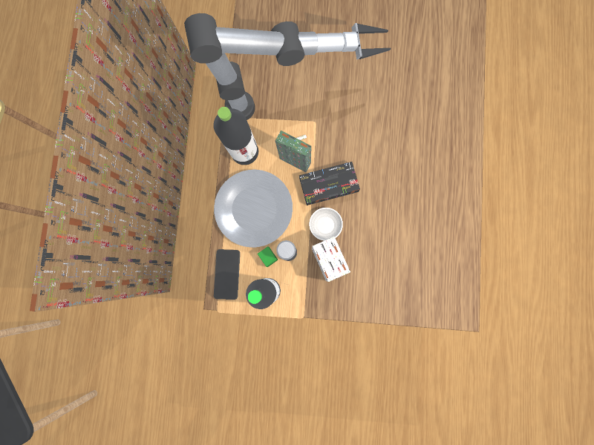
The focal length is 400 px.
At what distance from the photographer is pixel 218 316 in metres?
1.88

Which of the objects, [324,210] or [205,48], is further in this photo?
[324,210]

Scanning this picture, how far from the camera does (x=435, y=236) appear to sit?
1206 millimetres

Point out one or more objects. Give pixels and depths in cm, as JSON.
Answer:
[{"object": "bottle", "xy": [236, 135], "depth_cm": 100.9}, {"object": "can", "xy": [286, 251], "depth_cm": 108.0}, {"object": "box", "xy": [329, 183], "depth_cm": 119.3}, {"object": "block", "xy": [267, 256], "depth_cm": 116.3}]

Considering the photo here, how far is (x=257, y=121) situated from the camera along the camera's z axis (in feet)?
4.16

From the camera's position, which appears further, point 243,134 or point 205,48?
point 243,134

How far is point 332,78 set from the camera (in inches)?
50.31

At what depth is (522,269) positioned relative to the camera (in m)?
1.86

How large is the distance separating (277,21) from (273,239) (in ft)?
2.37

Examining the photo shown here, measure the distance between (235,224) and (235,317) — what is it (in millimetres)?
799

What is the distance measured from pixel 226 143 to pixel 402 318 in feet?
2.35

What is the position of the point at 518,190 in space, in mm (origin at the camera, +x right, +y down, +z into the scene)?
(1067, -155, 1911)

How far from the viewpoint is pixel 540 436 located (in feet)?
5.82

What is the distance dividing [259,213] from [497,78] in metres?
1.52

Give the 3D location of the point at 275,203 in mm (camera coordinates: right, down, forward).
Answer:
(-65, -59, 1228)

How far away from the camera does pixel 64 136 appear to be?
102.7cm

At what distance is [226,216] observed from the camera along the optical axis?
122.2cm

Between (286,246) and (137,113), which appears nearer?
(286,246)
